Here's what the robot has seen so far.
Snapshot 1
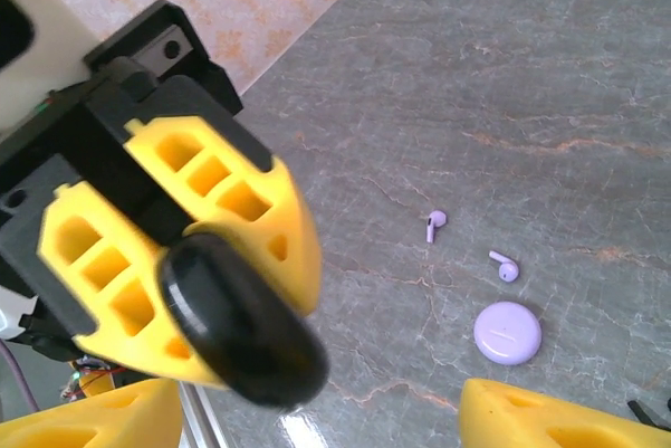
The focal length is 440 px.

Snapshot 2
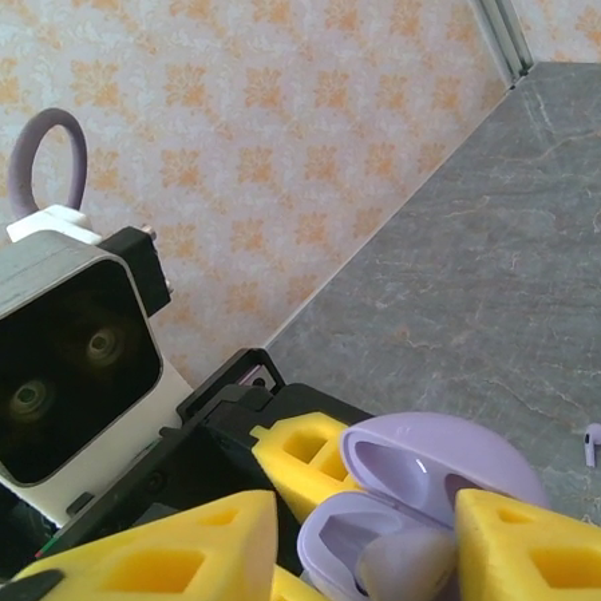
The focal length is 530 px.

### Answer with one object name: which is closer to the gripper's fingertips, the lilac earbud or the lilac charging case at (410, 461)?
The lilac charging case

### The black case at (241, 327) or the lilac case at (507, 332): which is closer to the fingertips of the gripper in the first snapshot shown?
The black case

